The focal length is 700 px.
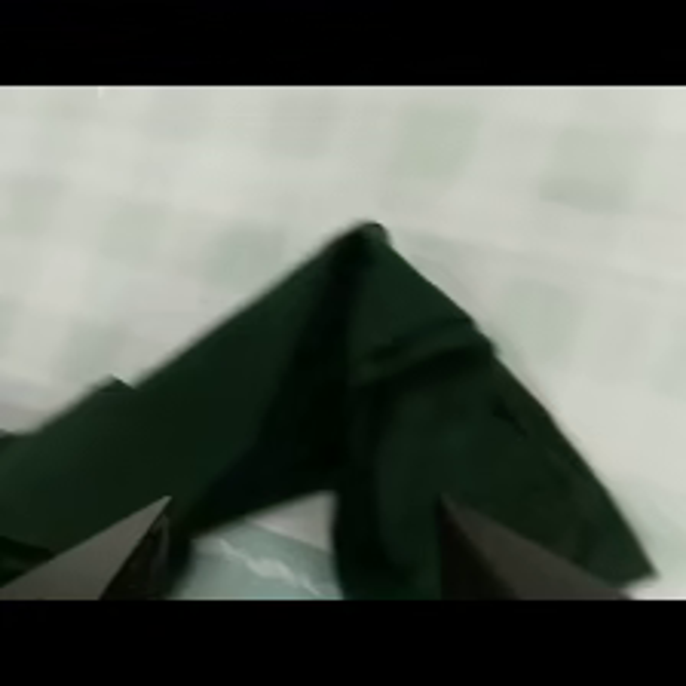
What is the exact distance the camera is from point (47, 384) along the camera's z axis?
0.416 metres

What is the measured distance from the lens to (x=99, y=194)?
41.9 cm

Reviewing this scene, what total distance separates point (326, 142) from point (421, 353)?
0.421 ft

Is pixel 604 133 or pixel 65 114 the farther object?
pixel 65 114

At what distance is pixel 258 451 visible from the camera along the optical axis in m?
0.351

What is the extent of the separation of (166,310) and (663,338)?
249 millimetres

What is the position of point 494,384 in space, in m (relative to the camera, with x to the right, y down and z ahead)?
(0.091, 0.001, 0.324)

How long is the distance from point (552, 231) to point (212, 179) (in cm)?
18.4

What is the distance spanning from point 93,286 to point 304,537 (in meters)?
0.192

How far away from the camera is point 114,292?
407mm

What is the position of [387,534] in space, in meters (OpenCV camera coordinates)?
(0.042, 0.072, 0.329)

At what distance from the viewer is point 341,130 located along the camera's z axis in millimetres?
370

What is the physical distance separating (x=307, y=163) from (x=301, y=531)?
193 millimetres

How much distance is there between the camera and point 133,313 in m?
0.402

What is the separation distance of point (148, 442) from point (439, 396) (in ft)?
0.488

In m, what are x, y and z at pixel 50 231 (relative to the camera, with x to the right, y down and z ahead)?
(-0.151, -0.092, 0.428)

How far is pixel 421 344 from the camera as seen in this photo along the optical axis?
0.333m

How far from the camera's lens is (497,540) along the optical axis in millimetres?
162

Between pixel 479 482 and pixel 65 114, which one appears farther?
pixel 65 114

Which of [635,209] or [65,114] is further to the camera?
[65,114]

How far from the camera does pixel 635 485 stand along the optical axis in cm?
30.4
